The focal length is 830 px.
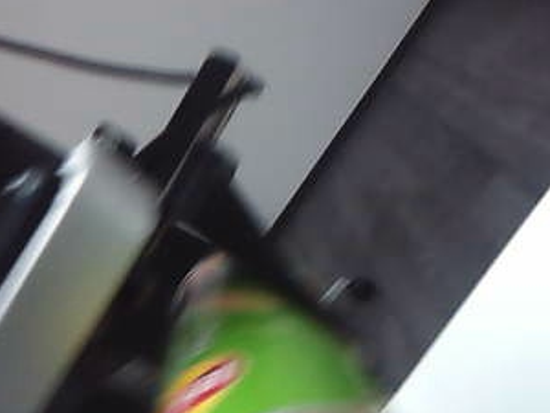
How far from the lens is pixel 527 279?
532 millimetres

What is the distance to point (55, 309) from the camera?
0.212m

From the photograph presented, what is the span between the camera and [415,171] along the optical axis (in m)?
2.748

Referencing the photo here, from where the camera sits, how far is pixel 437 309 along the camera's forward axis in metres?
2.087

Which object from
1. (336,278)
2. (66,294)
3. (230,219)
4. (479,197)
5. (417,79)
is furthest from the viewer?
(417,79)

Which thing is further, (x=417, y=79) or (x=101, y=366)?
(x=417, y=79)

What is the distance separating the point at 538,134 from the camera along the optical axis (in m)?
2.142

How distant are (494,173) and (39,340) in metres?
2.134

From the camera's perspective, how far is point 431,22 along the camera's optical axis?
350.4 cm

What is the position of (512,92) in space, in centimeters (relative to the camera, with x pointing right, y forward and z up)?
(69.4, 242.8, 33.4)

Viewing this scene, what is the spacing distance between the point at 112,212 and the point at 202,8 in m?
2.991

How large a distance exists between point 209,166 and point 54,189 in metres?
0.075

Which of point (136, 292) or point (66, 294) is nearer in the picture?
point (66, 294)

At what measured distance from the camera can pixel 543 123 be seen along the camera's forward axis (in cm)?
216.0

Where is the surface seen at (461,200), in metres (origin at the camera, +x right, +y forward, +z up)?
(0.522, 2.316, 0.017)

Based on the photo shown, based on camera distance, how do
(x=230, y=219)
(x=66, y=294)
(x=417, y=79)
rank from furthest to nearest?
(x=417, y=79)
(x=230, y=219)
(x=66, y=294)

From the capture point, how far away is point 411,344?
2103 mm

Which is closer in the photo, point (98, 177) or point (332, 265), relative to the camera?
point (98, 177)

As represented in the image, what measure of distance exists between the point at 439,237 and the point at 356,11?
1263 mm

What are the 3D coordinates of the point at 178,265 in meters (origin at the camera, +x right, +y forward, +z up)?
(-0.035, 0.307, -0.021)

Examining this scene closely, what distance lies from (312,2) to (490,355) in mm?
2821

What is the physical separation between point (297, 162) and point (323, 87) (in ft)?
1.028

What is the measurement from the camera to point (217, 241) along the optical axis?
291mm
